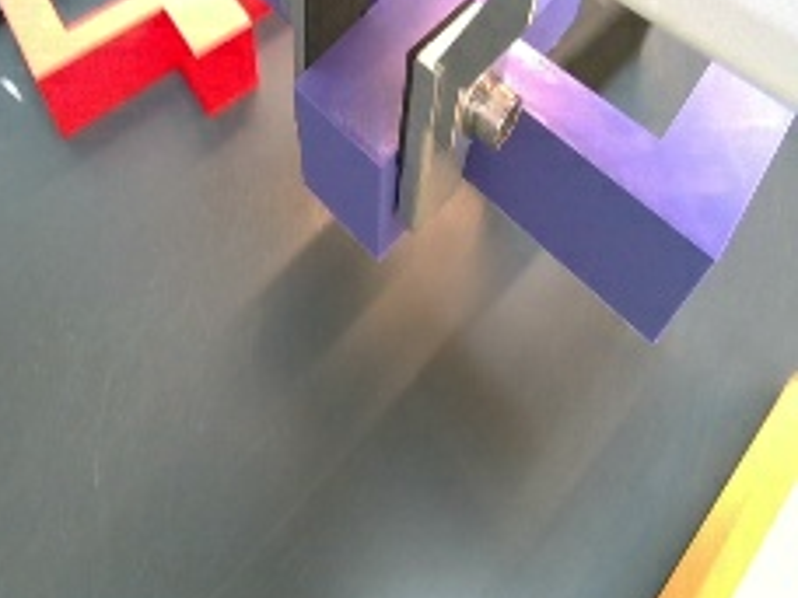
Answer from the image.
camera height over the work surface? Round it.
20 cm.

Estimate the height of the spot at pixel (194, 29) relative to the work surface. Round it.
3 cm.

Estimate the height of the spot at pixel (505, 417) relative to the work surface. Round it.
0 cm.

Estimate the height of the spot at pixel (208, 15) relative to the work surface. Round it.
3 cm.

